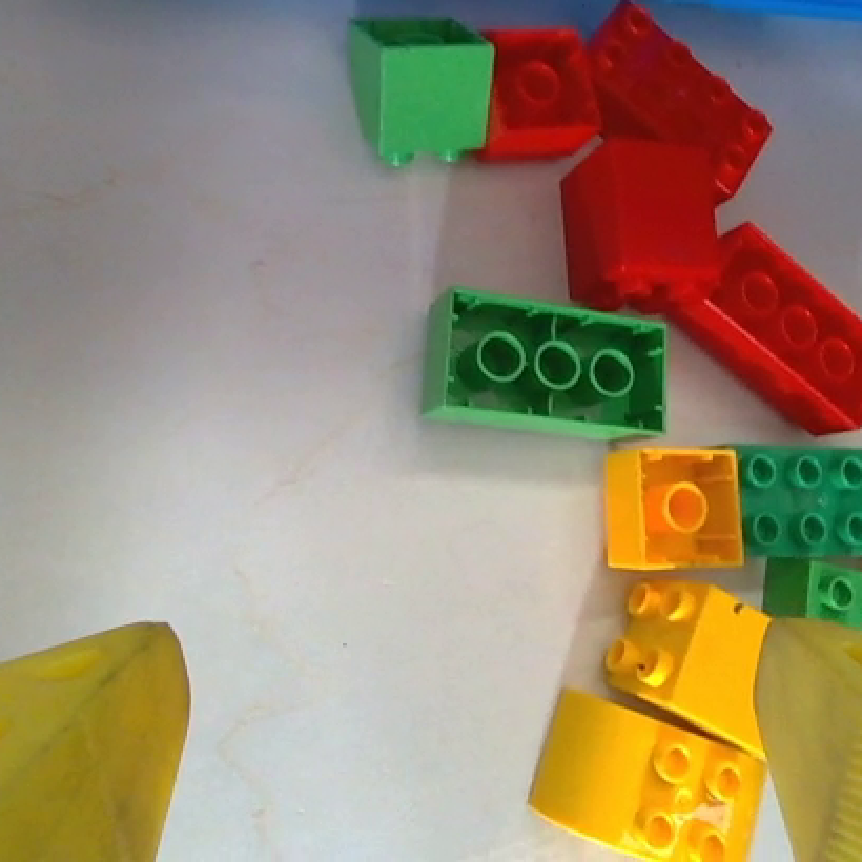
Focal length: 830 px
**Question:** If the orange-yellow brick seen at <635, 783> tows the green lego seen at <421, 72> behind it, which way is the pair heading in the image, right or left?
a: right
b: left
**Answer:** a: right

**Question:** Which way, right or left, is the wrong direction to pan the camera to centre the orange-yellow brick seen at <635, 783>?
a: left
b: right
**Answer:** a: left

